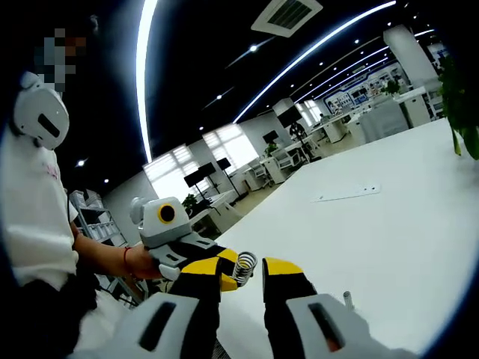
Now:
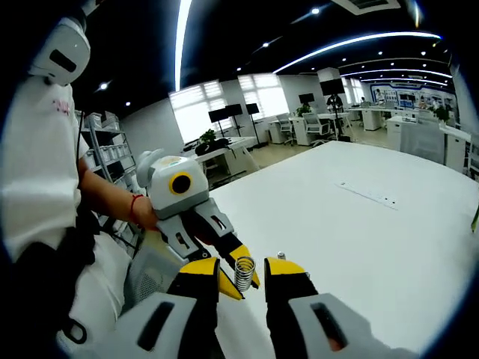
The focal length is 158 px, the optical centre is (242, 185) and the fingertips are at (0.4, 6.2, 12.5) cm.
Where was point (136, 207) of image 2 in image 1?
[129, 256]
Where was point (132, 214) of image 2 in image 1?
[126, 263]
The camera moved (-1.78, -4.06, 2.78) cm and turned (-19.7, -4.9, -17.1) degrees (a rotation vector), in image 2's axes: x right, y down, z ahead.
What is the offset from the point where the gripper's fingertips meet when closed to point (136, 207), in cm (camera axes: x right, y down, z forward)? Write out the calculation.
In image 1: (129, 256)
Lens distortion: too large to triangulate
Estimated depth ≈ 22.3 cm
Right of the camera ≈ -18.0 cm
Down from the camera ≈ 3.8 cm
Offset = (right, down, depth) − fingertips = (-18.0, 3.8, 22.3) − (0.4, 6.2, 12.5) = (-18.4, -2.4, 9.8) cm
Between the fingers? no
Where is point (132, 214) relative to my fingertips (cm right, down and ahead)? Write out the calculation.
In image 1: (126, 263)
Lens distortion: too large to triangulate
Estimated depth ≈ 23.2 cm
Right of the camera ≈ -19.8 cm
Down from the camera ≈ 5.2 cm
Offset = (right, down, depth) − fingertips = (-19.8, 5.2, 23.2) − (0.4, 6.2, 12.5) = (-20.2, -1.0, 10.7) cm
Between the fingers? no
